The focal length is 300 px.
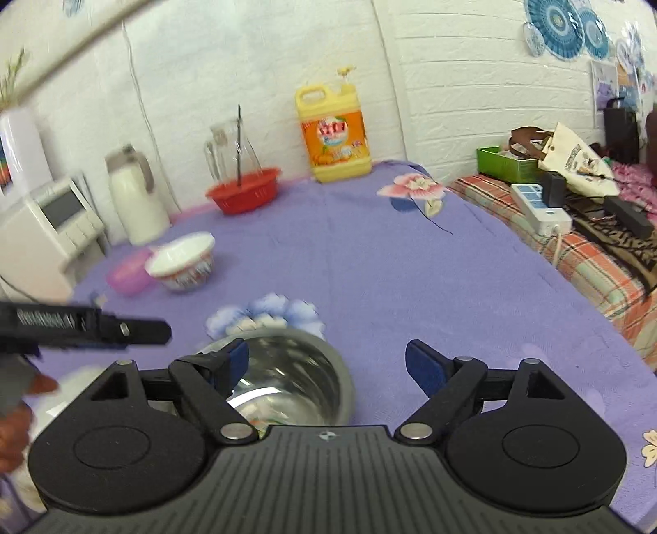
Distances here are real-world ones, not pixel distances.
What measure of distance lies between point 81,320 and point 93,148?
881 mm

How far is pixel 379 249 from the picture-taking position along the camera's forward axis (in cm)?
38.0

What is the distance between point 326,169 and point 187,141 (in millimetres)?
390

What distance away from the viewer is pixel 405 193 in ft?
1.729

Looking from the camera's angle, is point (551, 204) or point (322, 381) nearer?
point (322, 381)

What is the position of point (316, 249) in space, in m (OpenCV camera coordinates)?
(-0.018, -0.024, 0.421)

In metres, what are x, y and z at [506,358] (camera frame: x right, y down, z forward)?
(0.135, 0.070, 0.198)

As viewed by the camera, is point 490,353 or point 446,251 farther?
point 446,251

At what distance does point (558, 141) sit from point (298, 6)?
754 millimetres

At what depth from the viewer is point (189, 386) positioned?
72 mm

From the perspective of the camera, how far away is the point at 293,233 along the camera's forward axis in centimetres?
48.6

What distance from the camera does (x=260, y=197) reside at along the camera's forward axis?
0.642m

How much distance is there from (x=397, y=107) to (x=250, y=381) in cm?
74.8

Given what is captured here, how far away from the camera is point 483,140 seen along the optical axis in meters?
0.770

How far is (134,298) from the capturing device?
428 mm

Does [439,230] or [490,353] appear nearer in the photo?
[490,353]

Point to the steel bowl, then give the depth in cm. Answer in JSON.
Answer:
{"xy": [283, 378], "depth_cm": 22.6}

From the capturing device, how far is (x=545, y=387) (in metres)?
0.069
